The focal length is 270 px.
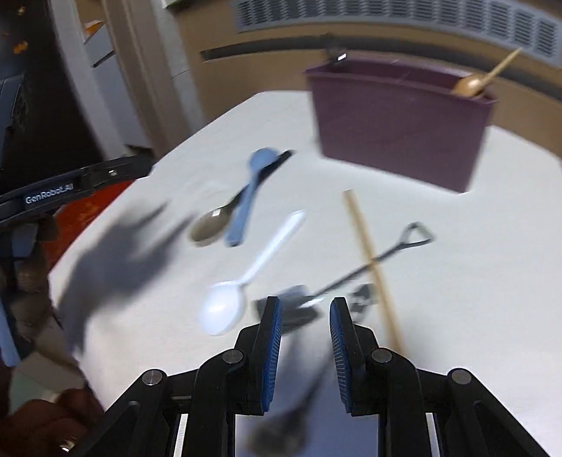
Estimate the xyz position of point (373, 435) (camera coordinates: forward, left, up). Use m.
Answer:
(0.113, -0.051, -0.119)

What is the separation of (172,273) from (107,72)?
173.1 centimetres

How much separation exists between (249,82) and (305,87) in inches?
5.64

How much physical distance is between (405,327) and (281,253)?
114 millimetres

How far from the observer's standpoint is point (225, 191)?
11.63 inches

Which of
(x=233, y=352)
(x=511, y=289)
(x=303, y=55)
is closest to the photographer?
(x=233, y=352)

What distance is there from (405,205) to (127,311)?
0.275 metres

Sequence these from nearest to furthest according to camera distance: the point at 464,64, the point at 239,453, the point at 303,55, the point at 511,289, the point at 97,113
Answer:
the point at 239,453 → the point at 511,289 → the point at 464,64 → the point at 303,55 → the point at 97,113

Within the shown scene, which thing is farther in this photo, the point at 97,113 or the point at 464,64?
the point at 97,113

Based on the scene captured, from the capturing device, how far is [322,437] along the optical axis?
0.119 meters

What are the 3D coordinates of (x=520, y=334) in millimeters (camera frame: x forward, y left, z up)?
(122, -171, -76)

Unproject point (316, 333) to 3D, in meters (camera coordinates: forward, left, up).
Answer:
(0.167, -0.023, -0.070)

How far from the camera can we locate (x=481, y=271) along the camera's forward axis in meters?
0.166

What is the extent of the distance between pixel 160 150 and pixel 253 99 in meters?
0.372

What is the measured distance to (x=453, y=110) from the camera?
174 mm

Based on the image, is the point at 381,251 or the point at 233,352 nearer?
the point at 233,352

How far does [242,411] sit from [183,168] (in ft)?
1.135

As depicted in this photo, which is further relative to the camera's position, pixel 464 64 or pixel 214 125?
pixel 214 125

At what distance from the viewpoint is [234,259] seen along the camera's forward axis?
0.738 ft

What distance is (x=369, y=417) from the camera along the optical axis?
0.399 ft

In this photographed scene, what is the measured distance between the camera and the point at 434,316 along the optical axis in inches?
6.09

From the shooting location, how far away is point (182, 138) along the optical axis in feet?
2.215

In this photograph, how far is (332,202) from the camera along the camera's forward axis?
250 mm
